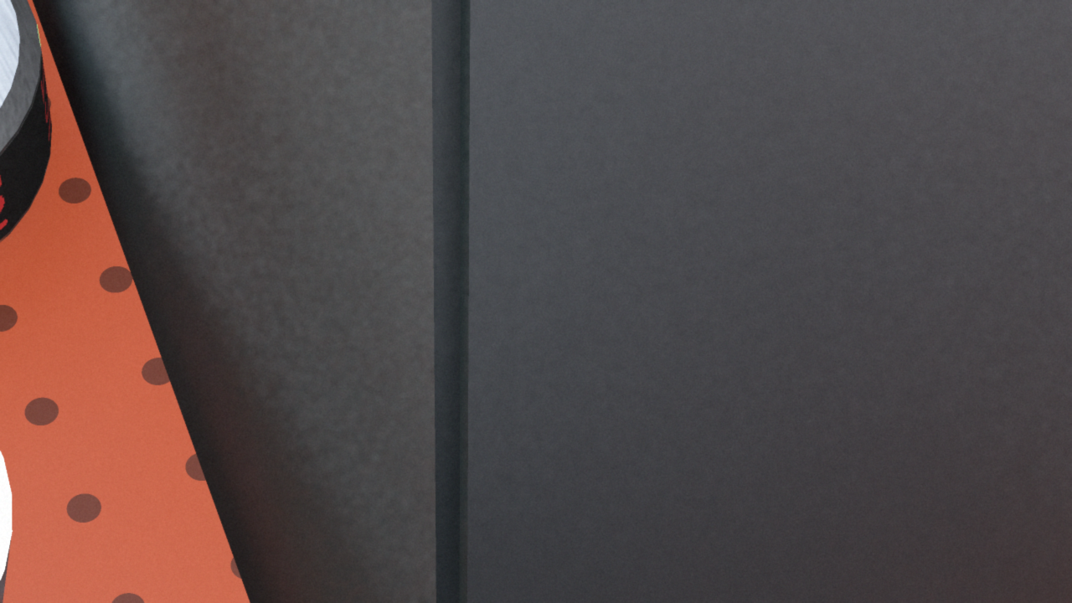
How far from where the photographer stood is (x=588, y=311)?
0.493 meters

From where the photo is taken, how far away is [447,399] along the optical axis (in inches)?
19.86

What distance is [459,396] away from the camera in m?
0.505

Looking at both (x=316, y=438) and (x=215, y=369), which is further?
(x=215, y=369)

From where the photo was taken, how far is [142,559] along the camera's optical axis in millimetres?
765

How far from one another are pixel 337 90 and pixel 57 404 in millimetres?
288

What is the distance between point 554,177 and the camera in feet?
1.533

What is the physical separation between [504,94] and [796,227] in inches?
2.34

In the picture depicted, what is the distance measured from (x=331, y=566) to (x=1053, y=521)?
0.126 meters

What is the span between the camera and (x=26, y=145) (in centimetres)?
79.6

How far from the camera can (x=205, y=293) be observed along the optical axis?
0.698 m

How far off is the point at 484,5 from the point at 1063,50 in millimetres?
86

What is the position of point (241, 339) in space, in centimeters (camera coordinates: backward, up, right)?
(-66.8, -0.7, -5.1)

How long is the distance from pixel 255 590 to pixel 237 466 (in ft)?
0.113

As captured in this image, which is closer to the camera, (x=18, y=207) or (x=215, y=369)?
(x=215, y=369)

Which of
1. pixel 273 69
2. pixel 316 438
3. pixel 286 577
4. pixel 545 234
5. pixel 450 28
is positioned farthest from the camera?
pixel 286 577

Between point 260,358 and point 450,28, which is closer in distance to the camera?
point 450,28

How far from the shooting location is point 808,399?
1.737 ft

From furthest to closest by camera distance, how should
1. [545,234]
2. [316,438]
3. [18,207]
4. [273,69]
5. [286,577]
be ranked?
[18,207]
[286,577]
[316,438]
[273,69]
[545,234]

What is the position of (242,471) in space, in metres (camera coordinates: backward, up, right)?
(-0.716, -0.032, -0.055)

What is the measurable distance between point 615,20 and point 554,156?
24 mm

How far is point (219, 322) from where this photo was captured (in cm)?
69.1

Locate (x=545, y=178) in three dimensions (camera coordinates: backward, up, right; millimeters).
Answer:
(-467, 15, 1)
